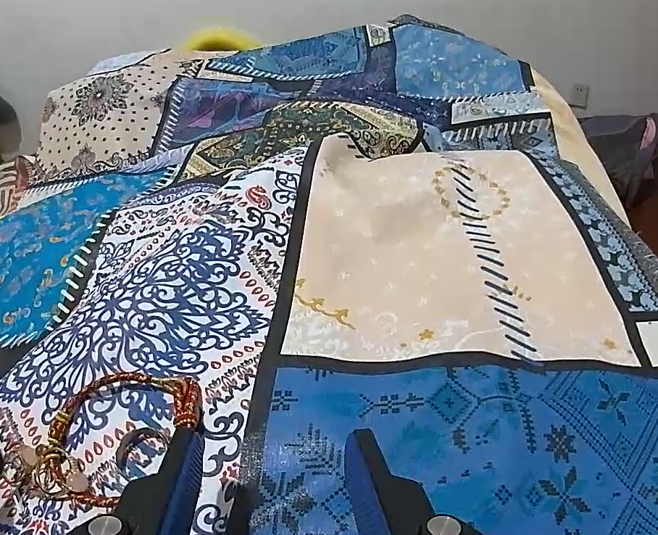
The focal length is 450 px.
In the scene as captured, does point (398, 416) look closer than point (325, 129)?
Yes

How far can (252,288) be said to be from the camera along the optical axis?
20.9cm

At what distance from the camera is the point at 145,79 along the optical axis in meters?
0.604

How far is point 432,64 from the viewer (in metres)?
0.606

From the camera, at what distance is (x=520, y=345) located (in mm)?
173

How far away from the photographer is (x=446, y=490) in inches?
4.79

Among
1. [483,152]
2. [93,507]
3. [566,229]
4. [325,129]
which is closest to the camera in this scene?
[93,507]

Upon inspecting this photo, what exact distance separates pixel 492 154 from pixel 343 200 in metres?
0.141

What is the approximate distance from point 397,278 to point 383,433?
0.095m

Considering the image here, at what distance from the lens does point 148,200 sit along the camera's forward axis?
322mm

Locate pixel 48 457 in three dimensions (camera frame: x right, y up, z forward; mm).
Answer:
(-109, -72, 138)

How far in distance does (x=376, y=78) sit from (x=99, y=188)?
1.329 ft

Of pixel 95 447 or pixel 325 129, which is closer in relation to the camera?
pixel 95 447

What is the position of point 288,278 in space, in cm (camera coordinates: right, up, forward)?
(-1.9, -0.5, 21.6)

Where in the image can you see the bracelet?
(109, 390)

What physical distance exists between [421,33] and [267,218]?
59.0 centimetres

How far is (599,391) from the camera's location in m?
0.149

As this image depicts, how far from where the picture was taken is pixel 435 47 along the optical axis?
63.0 centimetres
